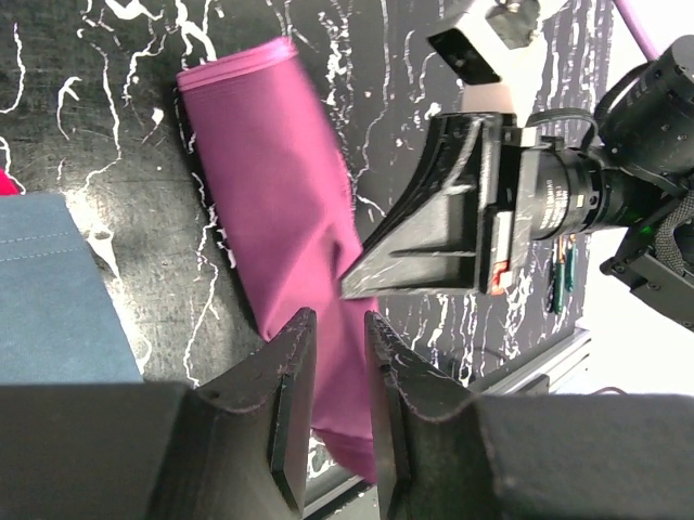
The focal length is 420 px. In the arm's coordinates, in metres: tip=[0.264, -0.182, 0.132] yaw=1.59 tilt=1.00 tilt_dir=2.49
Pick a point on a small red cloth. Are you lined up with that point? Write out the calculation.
Small red cloth: pixel (5, 183)
Going straight down, the gripper lands at: (192, 273)
Gap right in the picture ~ -0.081 m
Gap up in the picture ~ 0.046 m
Picture right, in the arm's axes = (cos(yaw), sin(yaw)) = (cos(1.59), sin(1.59)) = (-0.019, 1.000)
Picture up, in the arm's axes = (-sin(yaw), cos(yaw)) = (-1.000, -0.019)
Move = gap right * picture right + gap up * picture up = -0.081 * (-0.019, 1.000) + 0.046 * (-1.000, -0.019) = (-0.044, -0.082) m
Target = tip + move = (0.264, -0.182) + (-0.044, -0.082) = (0.220, -0.264) m
Length of the move = sqrt((-0.044)**2 + (-0.082)**2) = 0.093 m
Lined up (within 0.02 m)? 0.093 >= 0.02, so no
